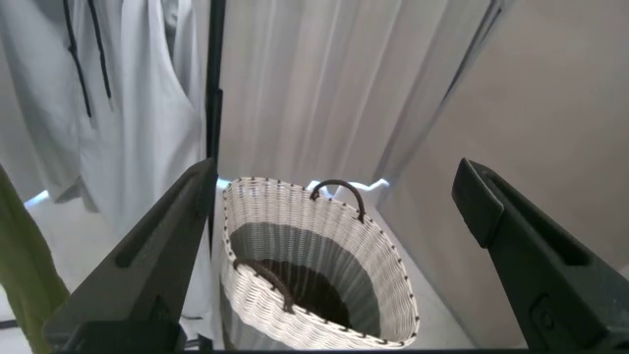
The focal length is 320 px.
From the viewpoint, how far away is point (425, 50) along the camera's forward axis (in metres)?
1.236

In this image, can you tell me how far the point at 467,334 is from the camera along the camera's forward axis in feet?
3.874

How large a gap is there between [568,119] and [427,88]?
0.564 metres

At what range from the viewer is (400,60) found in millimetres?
1246

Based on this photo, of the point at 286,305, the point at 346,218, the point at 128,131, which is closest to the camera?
the point at 128,131

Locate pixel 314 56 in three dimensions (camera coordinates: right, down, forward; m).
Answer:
(0.008, -0.436, 1.137)

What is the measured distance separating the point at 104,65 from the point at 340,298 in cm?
84.3

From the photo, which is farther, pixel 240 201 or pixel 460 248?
pixel 460 248

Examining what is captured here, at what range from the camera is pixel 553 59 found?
3.088 feet

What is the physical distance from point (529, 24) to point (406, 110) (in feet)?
1.758

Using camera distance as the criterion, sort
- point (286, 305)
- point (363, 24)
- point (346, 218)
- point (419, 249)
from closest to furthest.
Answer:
point (286, 305), point (346, 218), point (363, 24), point (419, 249)

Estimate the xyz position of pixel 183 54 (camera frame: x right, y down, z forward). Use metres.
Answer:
(-0.132, -0.126, 0.322)

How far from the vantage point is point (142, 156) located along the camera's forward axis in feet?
1.348

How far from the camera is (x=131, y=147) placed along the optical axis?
0.416 metres

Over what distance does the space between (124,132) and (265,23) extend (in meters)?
0.748

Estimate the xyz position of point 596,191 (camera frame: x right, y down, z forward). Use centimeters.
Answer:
(77.2, 3.7, 84.1)

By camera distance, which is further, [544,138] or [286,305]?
[544,138]

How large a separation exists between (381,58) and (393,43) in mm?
67

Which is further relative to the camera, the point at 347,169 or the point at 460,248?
the point at 347,169

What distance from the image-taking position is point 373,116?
54.84 inches

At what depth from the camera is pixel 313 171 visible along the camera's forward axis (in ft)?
4.946

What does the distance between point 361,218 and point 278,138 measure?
2.141ft

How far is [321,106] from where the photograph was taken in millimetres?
1280
